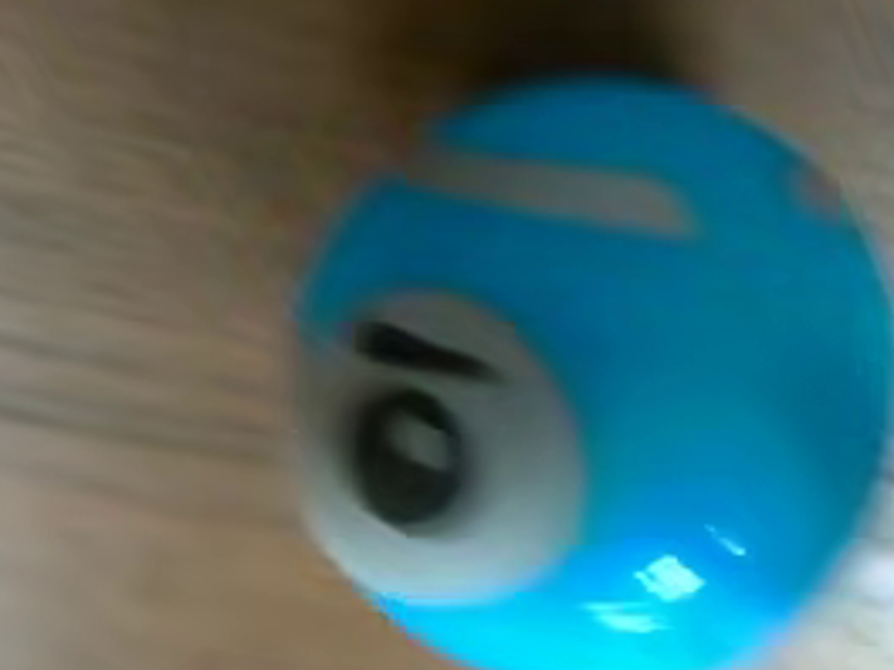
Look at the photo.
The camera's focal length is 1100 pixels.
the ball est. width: 52 millimeters
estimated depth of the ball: 86 millimeters
